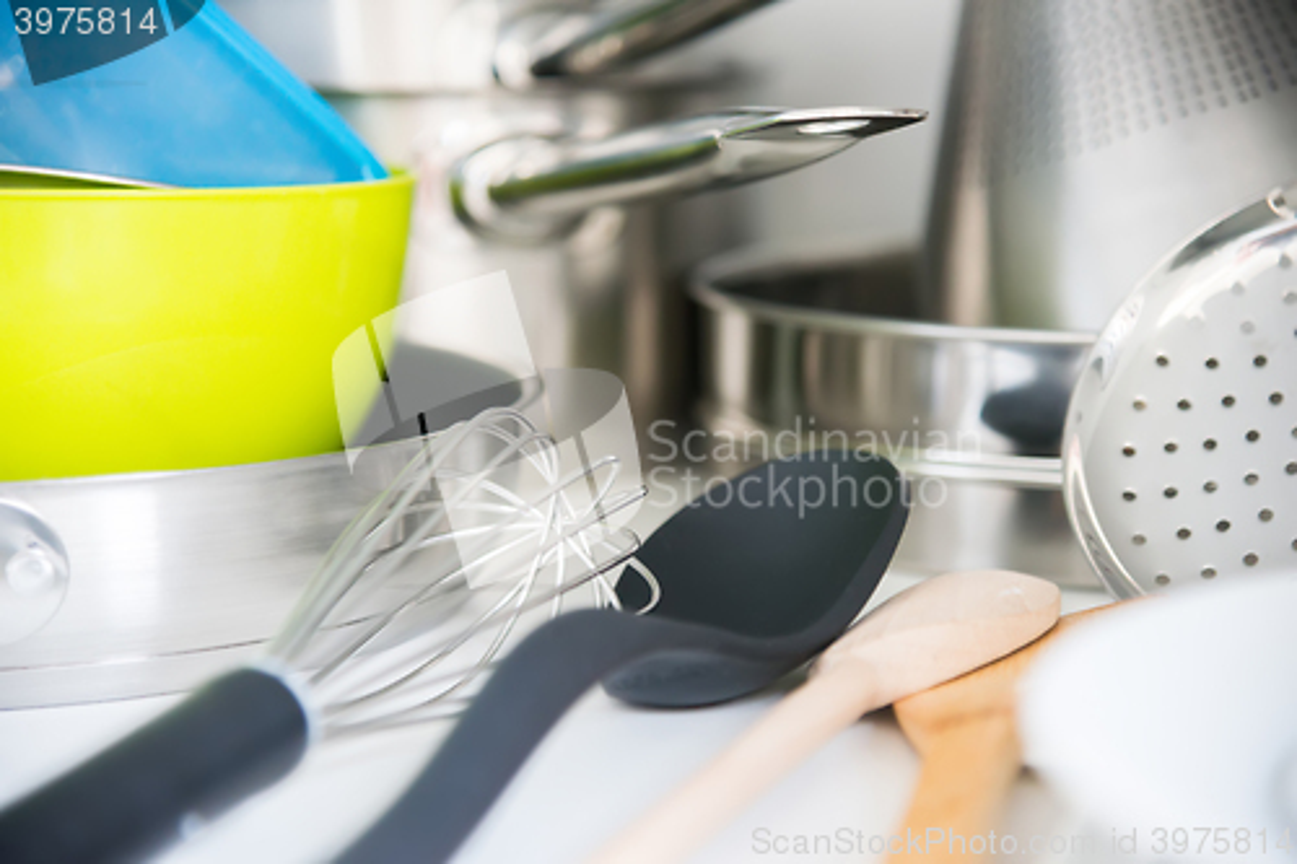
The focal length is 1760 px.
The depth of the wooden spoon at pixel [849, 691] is 433 mm.
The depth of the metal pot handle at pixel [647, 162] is 529 mm.
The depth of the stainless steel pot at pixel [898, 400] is 565 mm.
